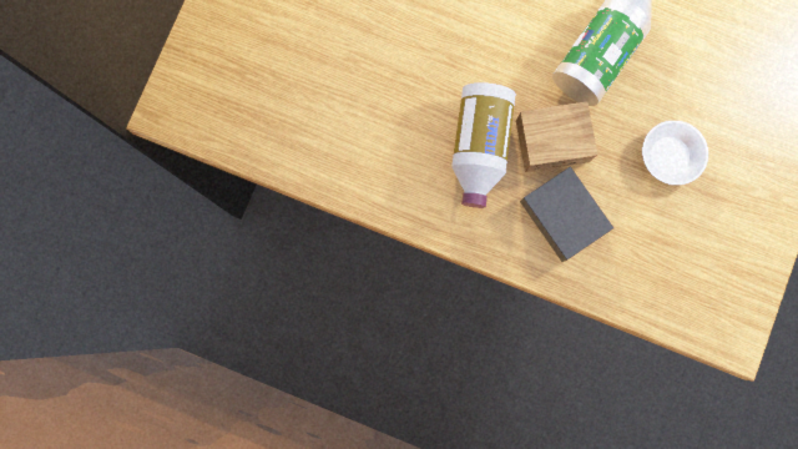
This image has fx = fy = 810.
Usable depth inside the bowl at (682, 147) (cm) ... 1.9 centimetres
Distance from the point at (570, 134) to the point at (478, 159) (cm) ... 12.3 centimetres
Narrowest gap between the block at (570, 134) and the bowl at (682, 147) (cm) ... 6.1 centimetres
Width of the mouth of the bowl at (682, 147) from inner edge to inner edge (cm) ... 7.7 centimetres
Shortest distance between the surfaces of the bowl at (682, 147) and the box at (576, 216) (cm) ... 8.0 centimetres
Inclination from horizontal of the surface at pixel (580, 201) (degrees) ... 0 deg
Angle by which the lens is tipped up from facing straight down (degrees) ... 7 deg
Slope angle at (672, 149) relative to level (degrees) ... 0 deg
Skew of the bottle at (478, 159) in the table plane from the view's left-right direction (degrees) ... 82 deg
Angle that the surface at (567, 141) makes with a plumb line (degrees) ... 90 deg
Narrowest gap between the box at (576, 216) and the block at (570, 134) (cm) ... 0.6 centimetres
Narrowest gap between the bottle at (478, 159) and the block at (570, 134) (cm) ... 0.8 centimetres
